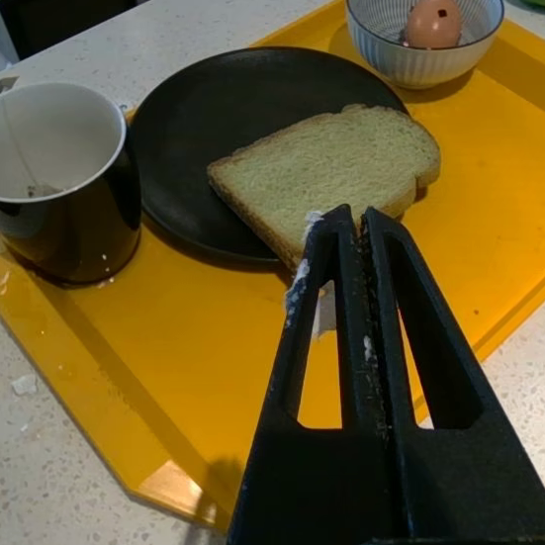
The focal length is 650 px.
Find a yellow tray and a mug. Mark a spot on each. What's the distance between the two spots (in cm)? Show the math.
Yellow tray: at (149, 346), depth ≈ 37.7 cm
Mug: at (40, 150), depth ≈ 38.1 cm
Difference across the image ≈ 13.3 cm
Depth difference = 38.1 - 37.7 = 0.4 cm
Straight-line distance = √(difference across the image² + depth difference²) = √(13.3² + 0.4²) = 13.3 cm
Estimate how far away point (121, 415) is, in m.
0.323
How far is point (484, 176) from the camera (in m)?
0.456
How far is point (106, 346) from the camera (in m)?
0.374
